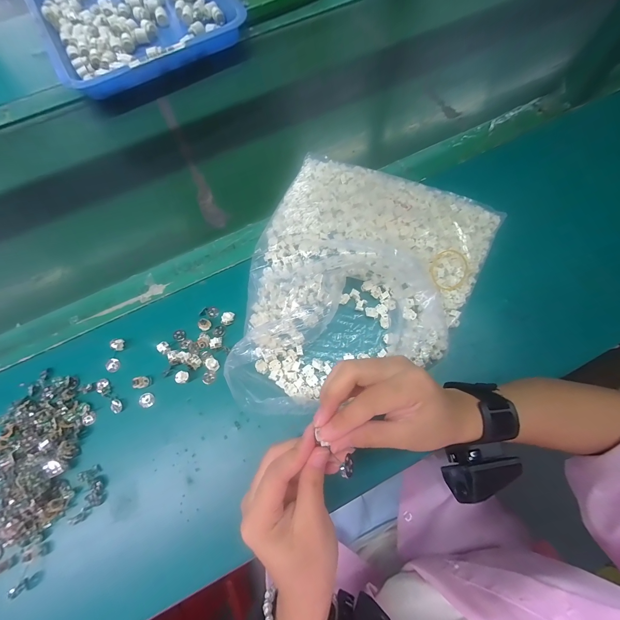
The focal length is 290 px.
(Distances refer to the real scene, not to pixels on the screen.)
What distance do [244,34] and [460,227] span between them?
0.558 meters

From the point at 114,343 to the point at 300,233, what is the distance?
26.8 cm

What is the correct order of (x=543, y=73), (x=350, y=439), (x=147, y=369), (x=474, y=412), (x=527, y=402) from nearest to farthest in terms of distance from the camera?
(x=350, y=439) < (x=474, y=412) < (x=527, y=402) < (x=147, y=369) < (x=543, y=73)

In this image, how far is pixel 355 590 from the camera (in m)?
0.346

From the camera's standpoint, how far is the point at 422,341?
0.333 m

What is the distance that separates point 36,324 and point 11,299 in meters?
0.089

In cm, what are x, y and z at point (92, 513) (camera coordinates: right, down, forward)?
(-22.3, 20.8, 29.5)

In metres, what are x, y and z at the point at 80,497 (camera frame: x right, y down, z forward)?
(-0.239, 0.195, 0.300)

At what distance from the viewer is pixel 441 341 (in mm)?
325

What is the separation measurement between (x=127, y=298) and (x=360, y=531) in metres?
0.449

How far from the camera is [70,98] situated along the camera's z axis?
0.520 m

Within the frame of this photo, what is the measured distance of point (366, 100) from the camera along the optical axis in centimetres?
55.4

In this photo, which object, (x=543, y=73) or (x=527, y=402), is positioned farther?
(x=543, y=73)

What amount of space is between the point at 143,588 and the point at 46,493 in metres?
0.138

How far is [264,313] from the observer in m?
0.351

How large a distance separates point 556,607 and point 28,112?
0.923m

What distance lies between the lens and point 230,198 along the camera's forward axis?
0.618 meters

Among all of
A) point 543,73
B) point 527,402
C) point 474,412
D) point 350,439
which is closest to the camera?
point 350,439

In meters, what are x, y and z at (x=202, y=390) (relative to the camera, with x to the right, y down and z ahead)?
(-0.124, 0.093, 0.333)

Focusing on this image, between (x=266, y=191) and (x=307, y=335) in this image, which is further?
(x=266, y=191)

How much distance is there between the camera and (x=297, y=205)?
386 mm

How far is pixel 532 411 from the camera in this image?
274 millimetres

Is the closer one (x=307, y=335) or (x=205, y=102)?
(x=307, y=335)
